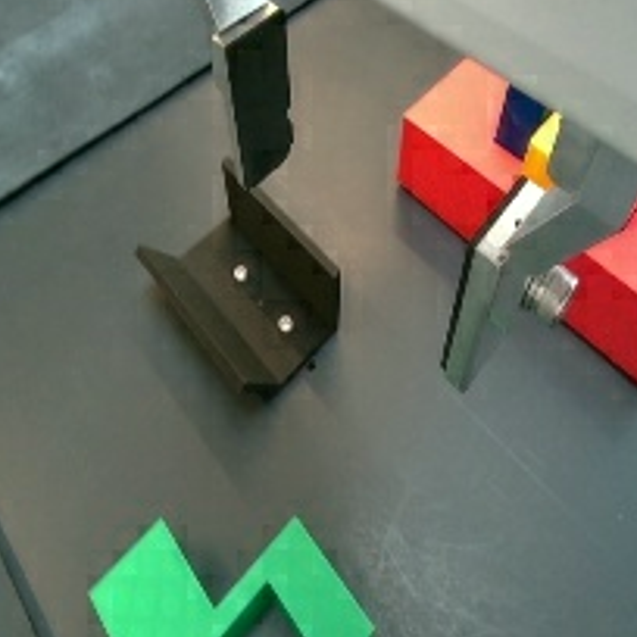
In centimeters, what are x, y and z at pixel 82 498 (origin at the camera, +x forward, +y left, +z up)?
(30.2, 14.7, -8.4)

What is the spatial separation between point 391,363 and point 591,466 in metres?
0.139

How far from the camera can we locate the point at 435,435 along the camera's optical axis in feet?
1.045

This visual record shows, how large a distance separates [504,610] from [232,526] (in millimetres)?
163

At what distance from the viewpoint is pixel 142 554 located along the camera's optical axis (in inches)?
10.10

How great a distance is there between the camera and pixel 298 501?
30.0cm

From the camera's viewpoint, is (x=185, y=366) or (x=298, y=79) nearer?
(x=185, y=366)

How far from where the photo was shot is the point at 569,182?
0.315 ft

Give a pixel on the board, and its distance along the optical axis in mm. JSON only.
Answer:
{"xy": [454, 154], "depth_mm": 366}

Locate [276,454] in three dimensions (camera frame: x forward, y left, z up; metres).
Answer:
(0.314, 0.027, -0.066)

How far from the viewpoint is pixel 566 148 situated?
0.094m

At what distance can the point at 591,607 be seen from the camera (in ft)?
0.877

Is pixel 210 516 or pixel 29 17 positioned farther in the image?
pixel 29 17

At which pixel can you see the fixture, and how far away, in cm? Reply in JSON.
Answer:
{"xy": [254, 304], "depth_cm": 36.1}

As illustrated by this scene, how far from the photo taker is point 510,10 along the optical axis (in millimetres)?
64

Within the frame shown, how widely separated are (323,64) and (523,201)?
1.434 feet

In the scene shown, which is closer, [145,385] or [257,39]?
[257,39]

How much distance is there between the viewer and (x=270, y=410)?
32.9cm

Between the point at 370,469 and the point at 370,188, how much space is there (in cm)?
19.7
